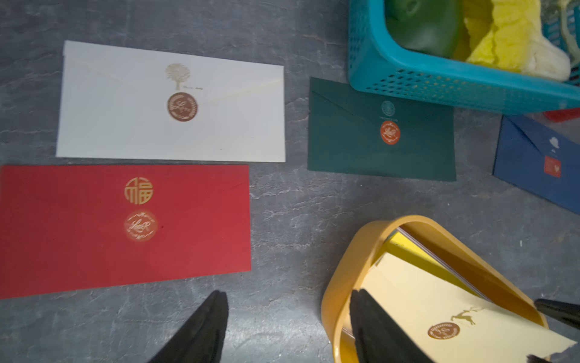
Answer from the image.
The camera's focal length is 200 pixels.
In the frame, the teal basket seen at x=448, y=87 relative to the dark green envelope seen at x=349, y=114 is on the right.
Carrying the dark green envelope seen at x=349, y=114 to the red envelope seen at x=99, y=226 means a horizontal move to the left in the frame.
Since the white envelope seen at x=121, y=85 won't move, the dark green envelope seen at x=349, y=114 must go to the left in the image to meet it.
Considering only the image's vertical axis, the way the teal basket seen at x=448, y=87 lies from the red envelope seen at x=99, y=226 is up.
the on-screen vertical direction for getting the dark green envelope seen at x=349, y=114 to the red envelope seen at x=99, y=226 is down
